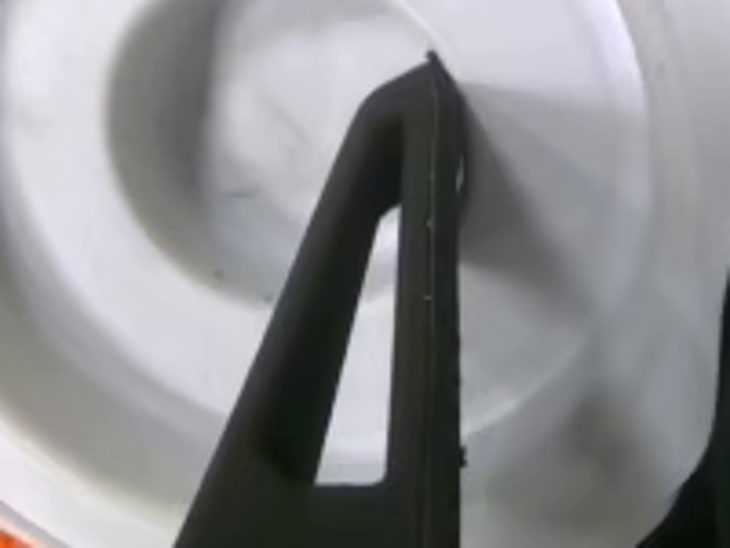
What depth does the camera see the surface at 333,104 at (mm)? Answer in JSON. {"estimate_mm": 138}
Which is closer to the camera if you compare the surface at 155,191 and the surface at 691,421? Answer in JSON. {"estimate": "surface at 691,421"}
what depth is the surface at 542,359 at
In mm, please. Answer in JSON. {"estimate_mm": 129}
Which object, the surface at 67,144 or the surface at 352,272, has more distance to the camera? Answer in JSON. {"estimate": "surface at 67,144"}
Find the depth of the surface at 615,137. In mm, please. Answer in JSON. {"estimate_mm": 118}
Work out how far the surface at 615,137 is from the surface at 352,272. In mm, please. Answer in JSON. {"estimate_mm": 33}
